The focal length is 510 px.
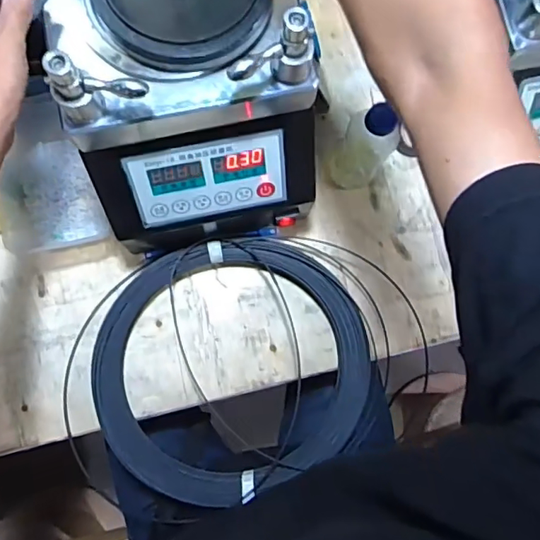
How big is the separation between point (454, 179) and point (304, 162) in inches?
10.23

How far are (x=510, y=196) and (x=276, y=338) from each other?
42.3 centimetres

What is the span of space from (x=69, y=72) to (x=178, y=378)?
374 mm

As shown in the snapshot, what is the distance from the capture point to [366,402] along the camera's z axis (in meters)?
0.594

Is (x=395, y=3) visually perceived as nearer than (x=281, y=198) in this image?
Yes

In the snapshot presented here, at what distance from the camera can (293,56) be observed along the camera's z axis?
1.311 feet

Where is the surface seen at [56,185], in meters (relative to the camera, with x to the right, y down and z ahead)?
(-0.268, -0.106, 0.635)

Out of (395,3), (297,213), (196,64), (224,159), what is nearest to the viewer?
(395,3)

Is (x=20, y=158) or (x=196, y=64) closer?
(x=196, y=64)

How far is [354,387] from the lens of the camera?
598 millimetres

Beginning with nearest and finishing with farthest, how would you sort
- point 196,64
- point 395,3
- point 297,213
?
point 395,3 < point 196,64 < point 297,213

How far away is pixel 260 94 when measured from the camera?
16.95 inches

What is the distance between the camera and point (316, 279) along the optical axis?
610 millimetres

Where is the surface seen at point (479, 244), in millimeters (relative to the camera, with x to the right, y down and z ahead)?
(105, -13, 255)

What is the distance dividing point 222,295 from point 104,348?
0.502 ft

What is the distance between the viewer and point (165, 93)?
424mm

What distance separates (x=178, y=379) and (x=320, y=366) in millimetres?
175

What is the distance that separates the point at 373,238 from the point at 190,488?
37.4 cm

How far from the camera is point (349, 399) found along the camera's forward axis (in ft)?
1.962

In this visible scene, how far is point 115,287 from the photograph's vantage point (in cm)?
62.5

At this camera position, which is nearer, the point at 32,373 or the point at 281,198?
the point at 281,198

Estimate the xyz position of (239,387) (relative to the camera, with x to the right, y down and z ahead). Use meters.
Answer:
(-0.037, 0.144, 0.621)

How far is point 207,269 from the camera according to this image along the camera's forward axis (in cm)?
64.3
